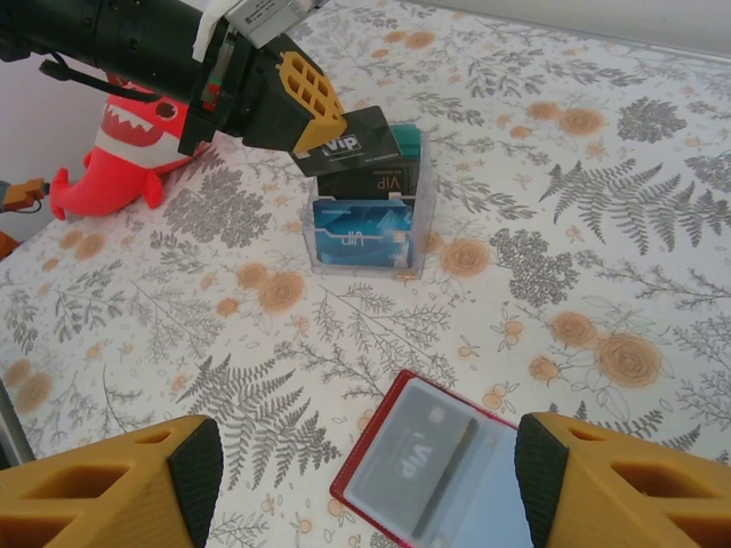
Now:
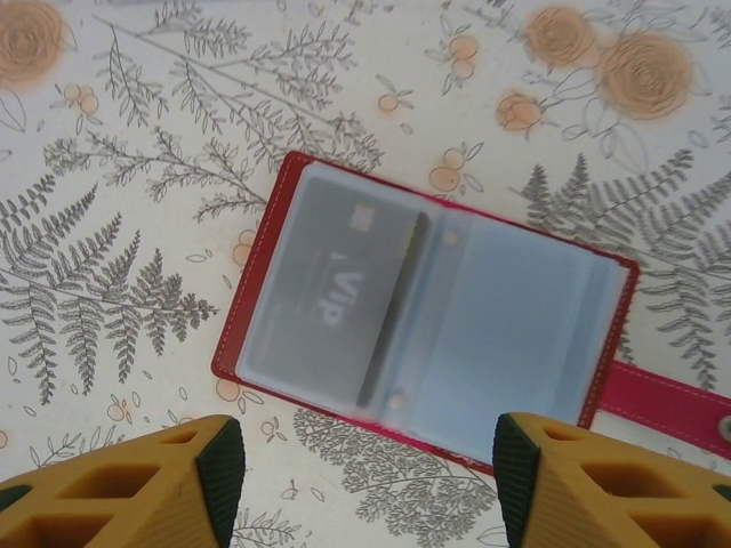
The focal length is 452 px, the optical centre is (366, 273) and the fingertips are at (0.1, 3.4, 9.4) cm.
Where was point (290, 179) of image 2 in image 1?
[400, 385]
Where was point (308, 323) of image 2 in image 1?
[393, 472]
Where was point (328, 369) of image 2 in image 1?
[399, 505]
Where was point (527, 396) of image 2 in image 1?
out of view
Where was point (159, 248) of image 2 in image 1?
[318, 410]
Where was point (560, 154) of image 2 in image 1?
[569, 399]
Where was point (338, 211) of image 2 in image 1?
[423, 408]
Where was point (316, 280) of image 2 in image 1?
[403, 446]
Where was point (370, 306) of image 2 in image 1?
[432, 470]
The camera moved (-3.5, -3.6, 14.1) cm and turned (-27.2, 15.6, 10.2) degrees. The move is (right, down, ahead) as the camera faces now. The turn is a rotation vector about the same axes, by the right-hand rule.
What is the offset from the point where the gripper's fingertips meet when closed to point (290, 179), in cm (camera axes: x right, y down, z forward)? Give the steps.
Match in image 1: (400, 385)
Lens distortion: small, but the parallax is too slight for a reliable depth
Depth ≈ 19.7 cm
Right of the camera = (x - centre x) × depth / focal length = (290 - 366) × 19.7 / 452 = -3.3 cm
Down from the camera = (y - centre y) × depth / focal length = (179 - 273) × 19.7 / 452 = -4.1 cm
From the fingertips = (right, down, depth) - fingertips = (-3.3, -4.1, 19.7) - (0.1, 3.4, 9.4) = (-3.4, -7.5, 10.3) cm
If I closed now, would that point be between the fingertips? no
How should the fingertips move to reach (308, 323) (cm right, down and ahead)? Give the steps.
Match in image 1: (393, 472)
Lens distortion: small
Corrected for the turn = (393, 472) rotated by (27.2, -15.6, -10.2) degrees = (284, 250)
Parallax in y = 250 - 323 = -73 px
Pixels from centre = 250 - 273 = -23 px
Depth = (focal length × move down - pixels from centre × move ahead) / parallax = (452 × (-3.6) - (-23) × 14.1) / (-73) = (-1627.2 - (-324.3)) / (-73) = -1302.9 / (-73) = 17.8 cm
Right of the camera = (x - centre x) × depth / focal length = (308 - 366) × 17.8 / 452 = -2.3 cm
Down from the camera = (y - centre y) × depth / focal length = (323 - 273) × 17.8 / 452 = 2.0 cm
From the fingertips = (right, down, depth) - fingertips = (-2.3, 2.0, 17.8) - (0.1, 3.4, 9.4) = (-2.4, -1.4, 8.4) cm
If I closed now, would that point be between the fingertips? no
